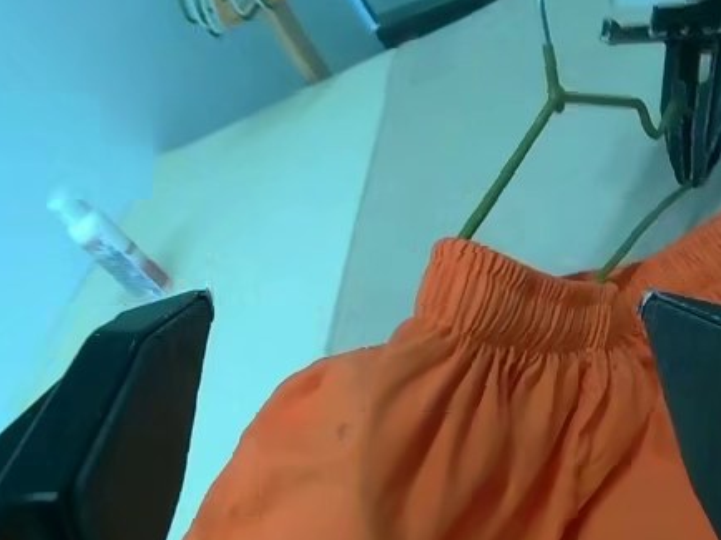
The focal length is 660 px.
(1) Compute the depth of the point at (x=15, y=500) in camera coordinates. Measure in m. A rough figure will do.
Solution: From where the picture was taken, the point at (x=15, y=500) is about 0.06 metres away.
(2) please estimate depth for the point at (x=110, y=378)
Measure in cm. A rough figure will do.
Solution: The camera is separated from the point at (x=110, y=378) by 7 centimetres.
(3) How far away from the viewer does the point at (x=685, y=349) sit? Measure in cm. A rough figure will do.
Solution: The distance between the lens and the point at (x=685, y=349) is 9 centimetres.
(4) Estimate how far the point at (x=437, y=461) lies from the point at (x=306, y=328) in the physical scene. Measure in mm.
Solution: A straight line from the point at (x=306, y=328) to the point at (x=437, y=461) would be 252 millimetres long.
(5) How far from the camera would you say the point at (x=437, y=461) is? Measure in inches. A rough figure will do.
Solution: The estimated depth of the point at (x=437, y=461) from the camera is 9 inches.
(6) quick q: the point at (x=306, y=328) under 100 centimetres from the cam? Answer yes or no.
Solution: Yes
